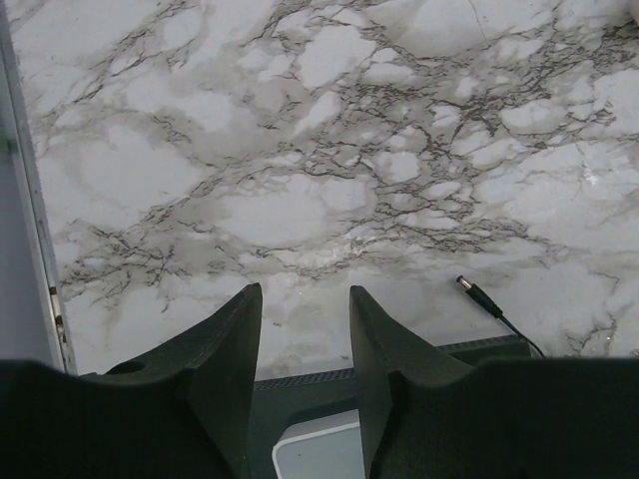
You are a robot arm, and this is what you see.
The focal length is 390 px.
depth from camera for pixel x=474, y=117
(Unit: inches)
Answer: 10.5 inches.
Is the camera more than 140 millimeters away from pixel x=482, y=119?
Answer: Yes.
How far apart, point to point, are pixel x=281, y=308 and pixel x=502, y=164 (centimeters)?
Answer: 18.4 centimeters.
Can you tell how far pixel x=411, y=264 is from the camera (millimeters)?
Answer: 271 millimeters.
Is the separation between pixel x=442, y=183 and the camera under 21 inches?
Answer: Yes.
